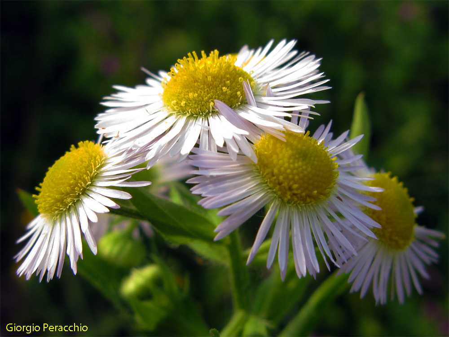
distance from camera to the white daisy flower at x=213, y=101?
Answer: 35 mm
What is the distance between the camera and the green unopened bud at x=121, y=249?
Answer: 47 mm
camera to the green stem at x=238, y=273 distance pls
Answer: 39 mm
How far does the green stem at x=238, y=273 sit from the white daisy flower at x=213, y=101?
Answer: 15 mm
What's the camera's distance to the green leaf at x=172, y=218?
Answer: 34 mm
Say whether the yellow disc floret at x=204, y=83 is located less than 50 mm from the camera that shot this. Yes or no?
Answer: Yes
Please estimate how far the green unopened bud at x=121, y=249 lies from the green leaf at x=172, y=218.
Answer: 15 mm
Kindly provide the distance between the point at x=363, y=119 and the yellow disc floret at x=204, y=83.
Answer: 19 mm
